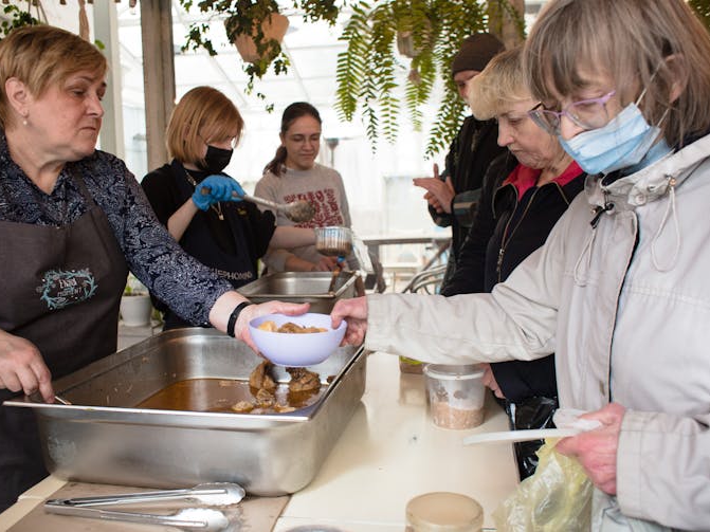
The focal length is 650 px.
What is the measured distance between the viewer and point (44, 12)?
299 cm

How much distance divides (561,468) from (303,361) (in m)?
0.54

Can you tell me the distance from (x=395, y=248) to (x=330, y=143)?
1841mm

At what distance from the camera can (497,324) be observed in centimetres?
139

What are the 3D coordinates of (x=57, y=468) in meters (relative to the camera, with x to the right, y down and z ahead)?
(-0.57, 0.39, 1.23)

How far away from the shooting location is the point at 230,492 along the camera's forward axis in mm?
1144

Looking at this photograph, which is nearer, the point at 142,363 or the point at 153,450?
the point at 153,450

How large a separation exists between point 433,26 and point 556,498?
71.2 inches

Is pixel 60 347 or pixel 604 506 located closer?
pixel 604 506

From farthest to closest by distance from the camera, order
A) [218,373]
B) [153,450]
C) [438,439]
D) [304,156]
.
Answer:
1. [304,156]
2. [218,373]
3. [438,439]
4. [153,450]

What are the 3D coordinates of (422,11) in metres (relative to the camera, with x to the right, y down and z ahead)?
(0.24, -0.90, 2.29)

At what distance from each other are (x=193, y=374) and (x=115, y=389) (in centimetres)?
29

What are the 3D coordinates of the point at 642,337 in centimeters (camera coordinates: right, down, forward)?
(43, 11, 98)

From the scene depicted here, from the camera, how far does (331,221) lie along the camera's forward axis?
353 cm

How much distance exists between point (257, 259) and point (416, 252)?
473cm

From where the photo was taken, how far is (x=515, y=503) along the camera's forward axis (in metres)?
1.06

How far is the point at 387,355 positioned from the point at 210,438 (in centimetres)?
111

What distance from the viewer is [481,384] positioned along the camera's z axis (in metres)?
1.56

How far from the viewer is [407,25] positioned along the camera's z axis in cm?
231

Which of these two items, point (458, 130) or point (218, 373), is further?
point (458, 130)

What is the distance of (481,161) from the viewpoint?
255 cm

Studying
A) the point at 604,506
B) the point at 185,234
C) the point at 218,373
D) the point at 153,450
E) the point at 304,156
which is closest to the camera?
the point at 604,506

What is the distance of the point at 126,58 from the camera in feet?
13.2
